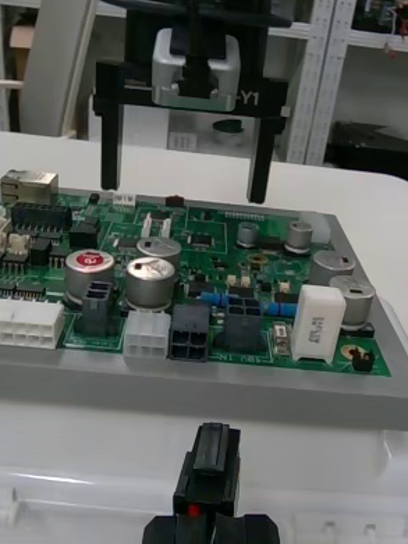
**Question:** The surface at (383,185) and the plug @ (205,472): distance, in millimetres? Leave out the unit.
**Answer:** 814

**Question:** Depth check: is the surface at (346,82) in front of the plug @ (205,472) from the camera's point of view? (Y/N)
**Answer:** N.

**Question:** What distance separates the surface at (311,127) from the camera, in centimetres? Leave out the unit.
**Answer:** 245.6

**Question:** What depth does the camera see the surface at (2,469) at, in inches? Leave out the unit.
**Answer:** 7.5

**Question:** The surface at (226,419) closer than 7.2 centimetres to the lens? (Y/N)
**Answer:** N.

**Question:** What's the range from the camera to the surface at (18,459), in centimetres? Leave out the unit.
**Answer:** 18.9

